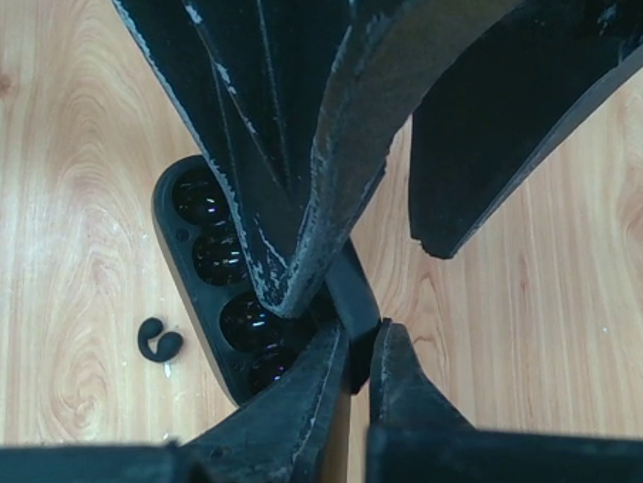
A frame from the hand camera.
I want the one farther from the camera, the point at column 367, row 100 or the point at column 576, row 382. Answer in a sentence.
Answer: Comparing the point at column 367, row 100 with the point at column 576, row 382, the object at greater depth is the point at column 576, row 382.
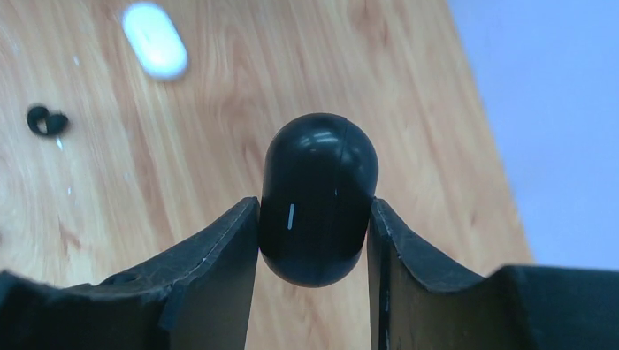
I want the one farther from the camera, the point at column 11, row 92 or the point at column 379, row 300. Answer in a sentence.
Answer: Comparing the point at column 11, row 92 with the point at column 379, row 300, the object at greater depth is the point at column 11, row 92.
